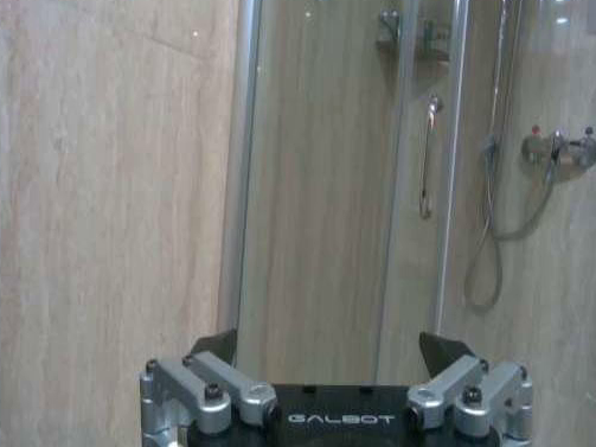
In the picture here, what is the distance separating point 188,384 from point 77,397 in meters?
0.607

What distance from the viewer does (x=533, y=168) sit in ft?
3.908

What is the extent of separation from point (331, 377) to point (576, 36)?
3.569ft

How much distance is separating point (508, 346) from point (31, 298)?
126.3 cm

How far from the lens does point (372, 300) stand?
0.667 meters

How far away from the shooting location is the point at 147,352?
2.365 feet

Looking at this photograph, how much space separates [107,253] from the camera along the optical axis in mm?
645

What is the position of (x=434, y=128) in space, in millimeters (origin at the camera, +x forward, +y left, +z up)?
(615, -222, 115)

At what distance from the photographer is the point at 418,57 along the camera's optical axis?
62.6 cm

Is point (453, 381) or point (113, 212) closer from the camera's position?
point (453, 381)

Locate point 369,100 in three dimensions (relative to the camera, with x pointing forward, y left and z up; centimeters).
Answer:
(67.4, -12.8, 16.3)

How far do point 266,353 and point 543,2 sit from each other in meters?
1.188

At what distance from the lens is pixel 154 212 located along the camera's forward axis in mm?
705

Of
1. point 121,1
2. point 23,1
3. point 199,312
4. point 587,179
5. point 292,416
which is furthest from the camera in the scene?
point 587,179

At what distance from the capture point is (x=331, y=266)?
0.716 m

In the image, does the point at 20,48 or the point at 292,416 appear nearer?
the point at 292,416

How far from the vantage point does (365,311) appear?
675 mm

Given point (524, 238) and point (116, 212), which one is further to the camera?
point (524, 238)

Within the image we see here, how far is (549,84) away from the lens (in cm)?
117.9

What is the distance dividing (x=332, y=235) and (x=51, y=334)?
1.519 feet

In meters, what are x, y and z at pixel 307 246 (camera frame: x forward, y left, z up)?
(0.746, -0.021, -0.032)

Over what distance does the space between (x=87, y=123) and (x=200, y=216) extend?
24.7 cm

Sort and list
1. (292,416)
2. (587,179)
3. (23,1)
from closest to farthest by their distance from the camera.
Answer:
(292,416) < (23,1) < (587,179)
